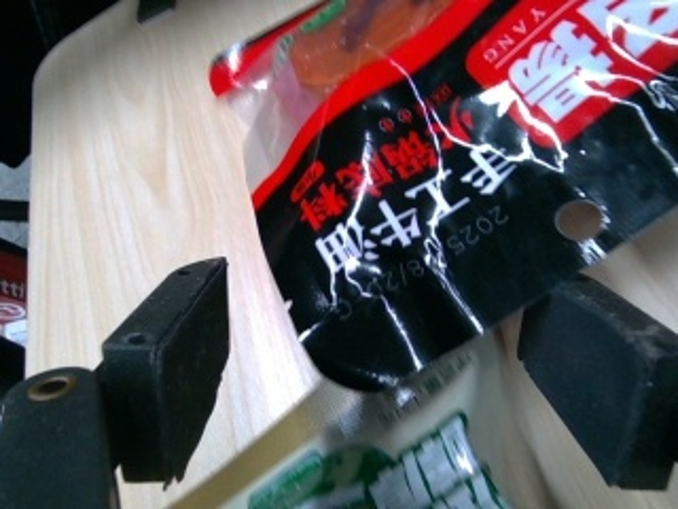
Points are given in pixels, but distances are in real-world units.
1. Determine the distance from point 217,412 to point 60,187. Answer in a sentence.
Measured point to point, point 217,412 and point 60,187 are 13.5 centimetres apart.
2. So how far away from us is point 602,334 in this picture? Tell me briefly.
Judging by eye, point 602,334 is 6.7 centimetres from the camera.
3. Would point 34,353 be more than 40 centimetres from the camera in this shot? (Y/N)
N
4. what is distance of point 467,370 to the camera
Tell me briefly.
Point 467,370 sits 9.3 centimetres from the camera.
5. In terms of distance to the camera, which is greater: point 217,412 or point 96,259? Answer in a sentence.
Between point 96,259 and point 217,412, the one that lies farther from the camera is point 96,259.
6. How far from the camera would you say point 62,264 is? Tell me briefly.
The depth at point 62,264 is 17.8 centimetres.
7. What's the as-the-crow-flies distance from point 467,370 to point 602,334? Answer in a sentence.
Taking depth into account, point 467,370 and point 602,334 are 3.1 centimetres apart.
8. How far from point 62,264 is point 96,259? Tell me briefly.
The 3D distance between point 96,259 and point 62,264 comes to 1.8 centimetres.
